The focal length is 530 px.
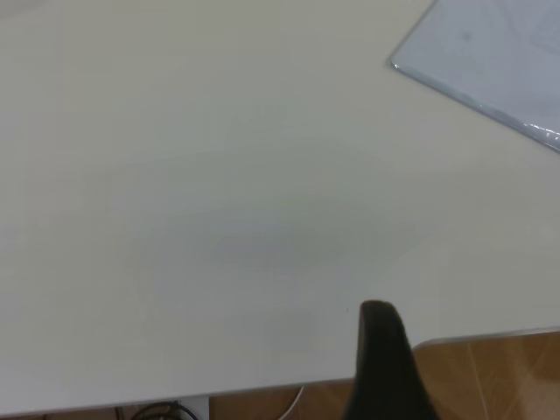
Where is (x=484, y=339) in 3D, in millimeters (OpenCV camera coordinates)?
(167, 104, 456)

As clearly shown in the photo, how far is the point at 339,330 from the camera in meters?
0.109

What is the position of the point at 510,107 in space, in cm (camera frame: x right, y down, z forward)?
(22.8, -11.1, 55.0)

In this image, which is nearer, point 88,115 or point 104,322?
point 104,322

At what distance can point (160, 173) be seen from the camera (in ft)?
1.688

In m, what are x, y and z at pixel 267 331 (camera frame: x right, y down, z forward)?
(-0.016, 0.096, 0.449)

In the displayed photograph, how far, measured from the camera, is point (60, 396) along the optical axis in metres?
0.426

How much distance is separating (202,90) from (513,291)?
1.167ft

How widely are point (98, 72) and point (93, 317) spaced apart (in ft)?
0.869

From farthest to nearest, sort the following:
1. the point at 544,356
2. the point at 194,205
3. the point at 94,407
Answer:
the point at 544,356 > the point at 194,205 > the point at 94,407

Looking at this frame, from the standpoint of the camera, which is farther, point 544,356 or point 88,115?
point 544,356

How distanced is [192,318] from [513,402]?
3.483 feet

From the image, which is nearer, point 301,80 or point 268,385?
point 268,385

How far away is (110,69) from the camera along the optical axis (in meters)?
0.569

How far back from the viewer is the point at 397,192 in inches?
19.97

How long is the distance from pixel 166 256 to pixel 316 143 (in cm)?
18.2

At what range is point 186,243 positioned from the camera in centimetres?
48.3

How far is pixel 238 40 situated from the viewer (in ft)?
1.926

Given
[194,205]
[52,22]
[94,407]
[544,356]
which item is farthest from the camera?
[544,356]

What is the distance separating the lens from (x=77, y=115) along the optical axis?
543mm

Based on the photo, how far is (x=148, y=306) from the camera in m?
0.458

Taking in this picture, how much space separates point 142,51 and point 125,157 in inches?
5.29

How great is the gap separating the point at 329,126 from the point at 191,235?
17.7 cm
